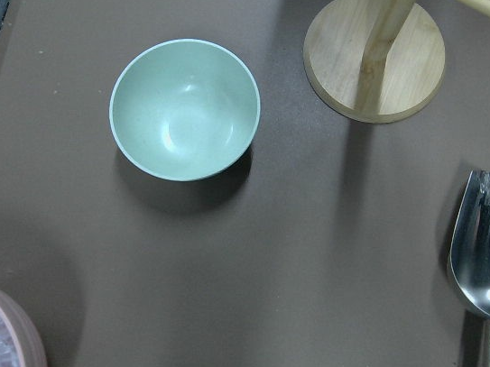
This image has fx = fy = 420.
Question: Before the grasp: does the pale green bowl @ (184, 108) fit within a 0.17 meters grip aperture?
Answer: Yep.

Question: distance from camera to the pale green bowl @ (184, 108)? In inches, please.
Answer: 16.6

